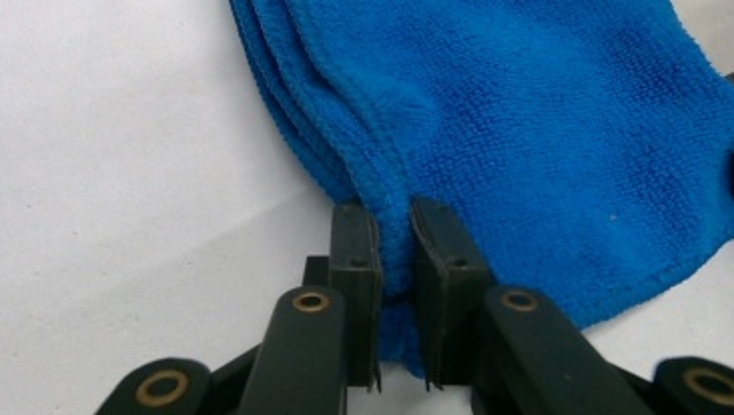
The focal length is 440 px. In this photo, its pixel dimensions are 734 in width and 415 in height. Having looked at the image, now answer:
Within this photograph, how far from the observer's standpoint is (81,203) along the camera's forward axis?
11.0cm

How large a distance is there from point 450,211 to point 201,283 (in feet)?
0.210

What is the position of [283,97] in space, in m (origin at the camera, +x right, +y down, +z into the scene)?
(-0.021, -0.028, 0.111)

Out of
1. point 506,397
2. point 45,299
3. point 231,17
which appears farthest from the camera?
point 231,17

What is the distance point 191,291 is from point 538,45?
126mm

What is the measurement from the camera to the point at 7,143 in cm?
11.3

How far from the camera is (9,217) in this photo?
0.106 meters

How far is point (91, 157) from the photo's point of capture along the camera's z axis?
0.381 ft

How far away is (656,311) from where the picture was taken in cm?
12.9

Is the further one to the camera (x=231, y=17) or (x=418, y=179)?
(x=231, y=17)

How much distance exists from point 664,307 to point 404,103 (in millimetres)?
98

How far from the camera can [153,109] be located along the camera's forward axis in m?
0.125

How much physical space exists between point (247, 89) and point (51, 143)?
0.057m

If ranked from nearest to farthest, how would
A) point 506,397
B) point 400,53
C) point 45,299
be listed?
point 506,397, point 45,299, point 400,53

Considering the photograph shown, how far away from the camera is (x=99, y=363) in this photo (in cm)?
9.7

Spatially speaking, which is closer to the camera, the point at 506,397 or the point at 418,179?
the point at 506,397

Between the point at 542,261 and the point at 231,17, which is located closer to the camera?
the point at 542,261

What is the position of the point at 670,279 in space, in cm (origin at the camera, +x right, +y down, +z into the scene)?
(7.1, 1.7, 10.5)

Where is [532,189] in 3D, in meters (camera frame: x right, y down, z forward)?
(0.040, -0.004, 0.108)

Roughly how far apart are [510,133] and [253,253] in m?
0.074

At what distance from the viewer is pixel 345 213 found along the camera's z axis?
0.094 metres

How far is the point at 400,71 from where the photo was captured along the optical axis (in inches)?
4.69

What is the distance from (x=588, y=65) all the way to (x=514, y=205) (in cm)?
6.6
